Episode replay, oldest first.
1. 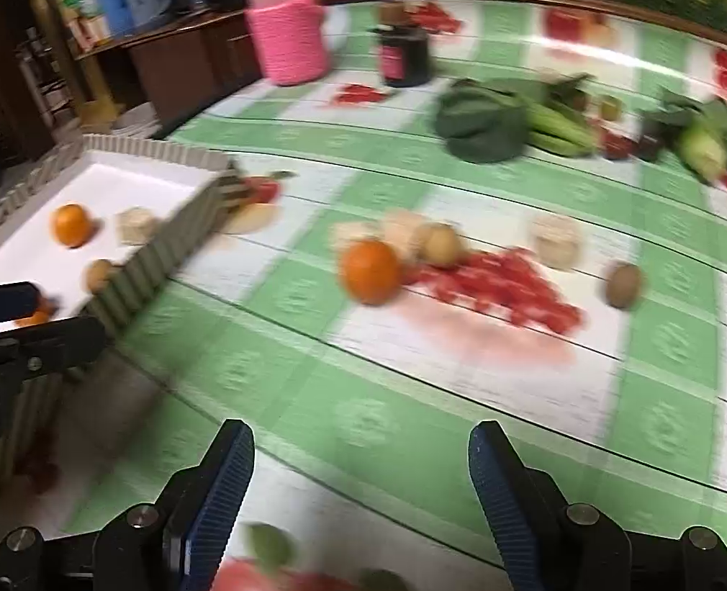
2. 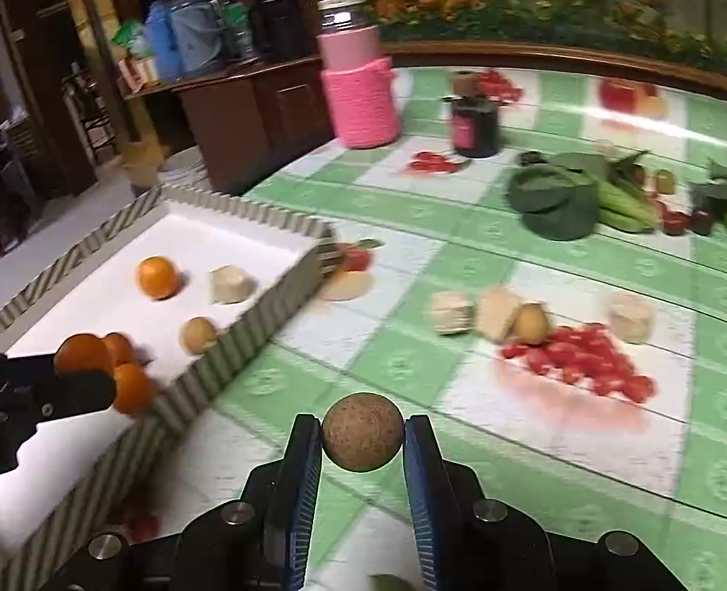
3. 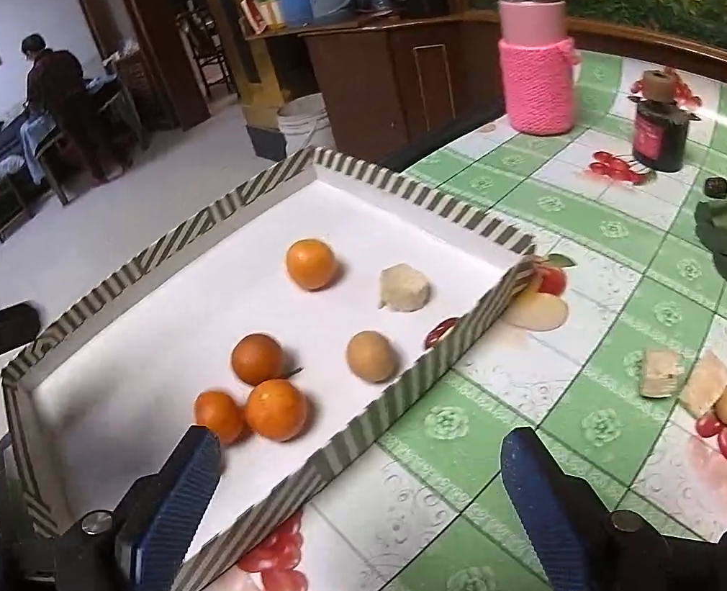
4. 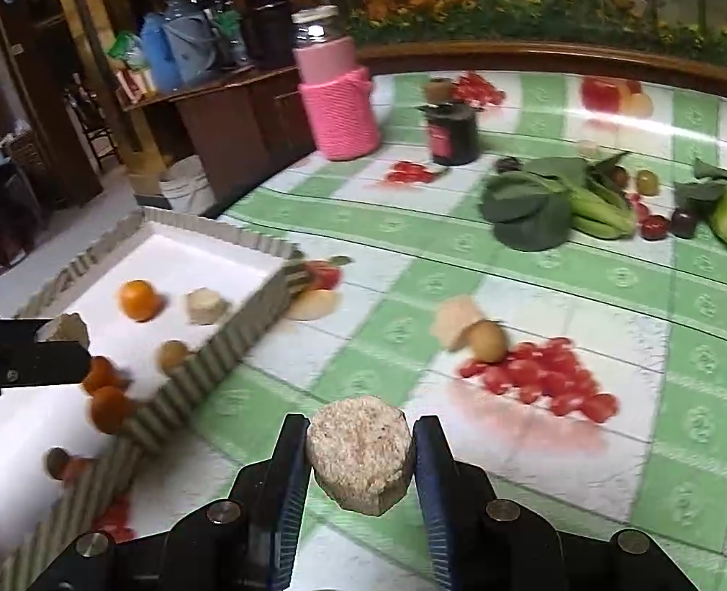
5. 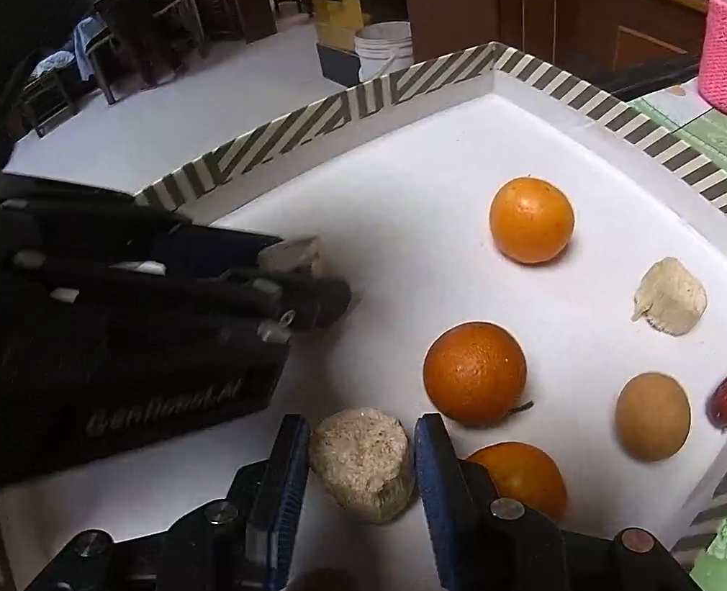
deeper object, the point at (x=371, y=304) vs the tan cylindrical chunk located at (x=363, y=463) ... The point at (x=371, y=304)
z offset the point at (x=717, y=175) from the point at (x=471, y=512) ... 3 inches
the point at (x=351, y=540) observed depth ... 5 inches
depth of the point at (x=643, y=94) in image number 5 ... 11 inches
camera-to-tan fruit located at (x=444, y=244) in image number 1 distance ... 9 inches
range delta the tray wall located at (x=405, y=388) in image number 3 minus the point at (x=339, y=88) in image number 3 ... -53 inches
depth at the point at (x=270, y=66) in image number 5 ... 101 inches
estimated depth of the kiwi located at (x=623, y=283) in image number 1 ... 7 inches
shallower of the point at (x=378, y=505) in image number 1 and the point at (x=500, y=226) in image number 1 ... The point at (x=378, y=505) in image number 1
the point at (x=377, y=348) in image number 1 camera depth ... 8 inches
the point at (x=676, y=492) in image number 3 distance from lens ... 6 inches
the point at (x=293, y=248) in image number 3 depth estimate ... 11 inches
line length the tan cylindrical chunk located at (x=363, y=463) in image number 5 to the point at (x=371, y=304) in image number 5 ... 3 inches
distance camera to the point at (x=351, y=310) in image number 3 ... 11 inches
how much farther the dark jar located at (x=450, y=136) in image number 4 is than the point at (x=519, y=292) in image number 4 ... 6 inches
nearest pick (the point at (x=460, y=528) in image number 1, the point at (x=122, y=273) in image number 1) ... The point at (x=460, y=528) in image number 1
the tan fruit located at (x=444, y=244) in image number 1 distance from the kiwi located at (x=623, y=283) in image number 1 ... 4 inches
